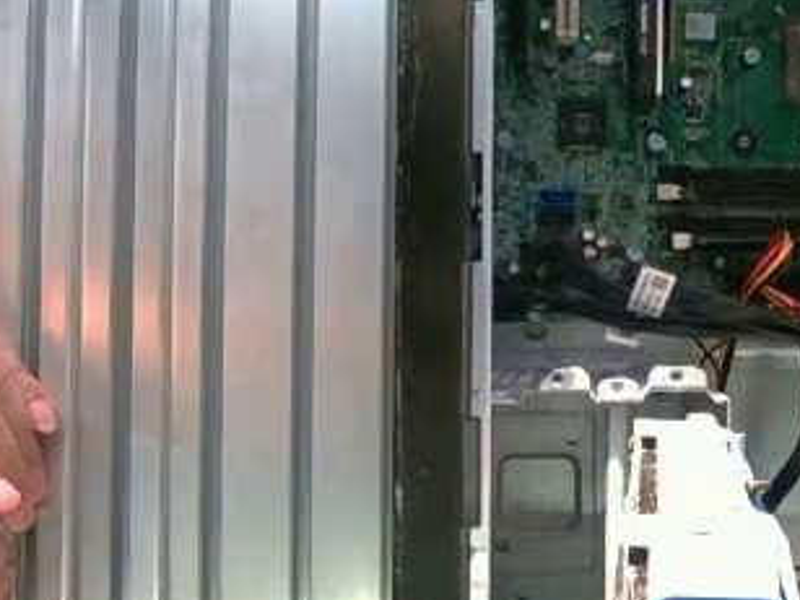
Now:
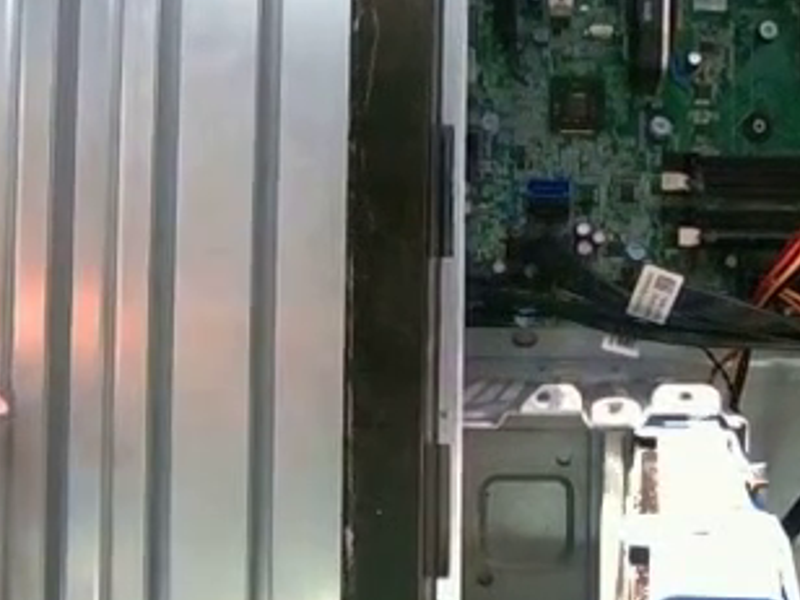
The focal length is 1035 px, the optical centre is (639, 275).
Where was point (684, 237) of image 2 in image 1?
[677, 241]
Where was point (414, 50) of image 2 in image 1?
[449, 91]
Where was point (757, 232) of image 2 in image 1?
[742, 236]
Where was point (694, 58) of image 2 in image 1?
[686, 82]
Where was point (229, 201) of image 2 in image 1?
[273, 211]
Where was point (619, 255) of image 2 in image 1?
[620, 257]
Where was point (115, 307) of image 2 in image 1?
[172, 306]
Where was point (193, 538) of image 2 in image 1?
[242, 511]
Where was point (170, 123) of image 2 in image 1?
[219, 141]
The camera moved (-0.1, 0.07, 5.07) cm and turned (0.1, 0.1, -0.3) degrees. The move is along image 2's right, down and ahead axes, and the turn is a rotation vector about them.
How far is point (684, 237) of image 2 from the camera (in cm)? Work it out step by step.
Match in image 1: (677, 241)
Lens distortion: small
Without the rotation = (677, 241) rotated by (-0.1, -0.1, 0.3) degrees = (675, 243)
Parallax in x = 675 - 684 = -9 px, too small to triangulate
Depth ≈ 38.0 cm
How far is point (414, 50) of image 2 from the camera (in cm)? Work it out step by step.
Match in image 1: (449, 91)
Lens distortion: small
Without the rotation = (449, 91) rotated by (-0.1, -0.1, 0.3) degrees = (448, 92)
Parallax in y = 92 - 50 = 42 px
Pixels from centre = 92 - 275 = -183 px
Depth = (focal length · move down - pixels from centre · move ahead) / parallax = (1035 · 0.07 - (-183) · 5.07) / 42 = (72.45 - (-927.81)) / 42 = 1000.26 / 42 = 23.8 cm
